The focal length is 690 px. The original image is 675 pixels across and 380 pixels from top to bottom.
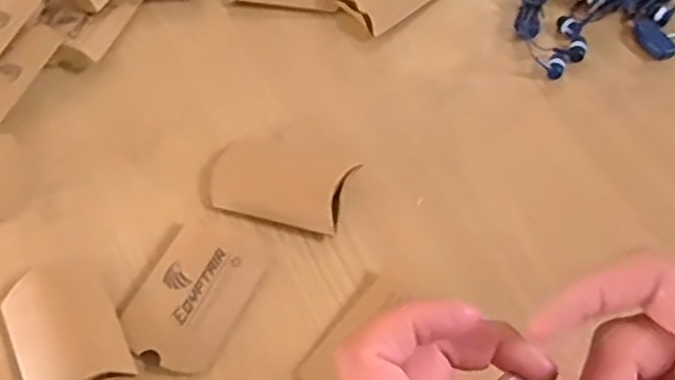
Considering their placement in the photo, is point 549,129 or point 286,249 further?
point 549,129

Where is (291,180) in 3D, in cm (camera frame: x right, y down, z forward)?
(-3.0, -0.6, 44.5)

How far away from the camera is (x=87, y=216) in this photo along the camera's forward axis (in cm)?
43.3

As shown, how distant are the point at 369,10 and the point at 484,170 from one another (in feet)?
0.516

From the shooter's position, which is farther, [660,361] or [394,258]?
[394,258]

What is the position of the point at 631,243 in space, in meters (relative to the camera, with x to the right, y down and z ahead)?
(0.182, 0.033, 0.421)

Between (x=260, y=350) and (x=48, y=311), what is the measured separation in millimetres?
123

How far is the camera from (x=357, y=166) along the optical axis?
1.462 ft

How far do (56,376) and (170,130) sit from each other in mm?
177

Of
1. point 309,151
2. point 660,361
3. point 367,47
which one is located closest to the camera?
point 660,361

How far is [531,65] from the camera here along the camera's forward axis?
0.496 meters

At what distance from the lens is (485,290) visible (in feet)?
1.321

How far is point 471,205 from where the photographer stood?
436 mm

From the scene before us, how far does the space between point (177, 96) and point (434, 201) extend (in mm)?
196

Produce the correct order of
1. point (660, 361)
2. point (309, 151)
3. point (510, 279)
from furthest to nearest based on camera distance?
point (309, 151), point (510, 279), point (660, 361)

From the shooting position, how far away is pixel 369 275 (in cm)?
41.0

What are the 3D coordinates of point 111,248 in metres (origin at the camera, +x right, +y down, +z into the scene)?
(-0.136, 0.035, 0.418)

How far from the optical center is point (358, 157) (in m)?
0.453

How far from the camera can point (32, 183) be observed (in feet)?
1.457

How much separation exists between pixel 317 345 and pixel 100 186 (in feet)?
0.579

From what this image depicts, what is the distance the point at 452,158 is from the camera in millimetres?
455

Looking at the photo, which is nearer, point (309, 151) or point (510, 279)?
point (510, 279)

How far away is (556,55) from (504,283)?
0.188 meters
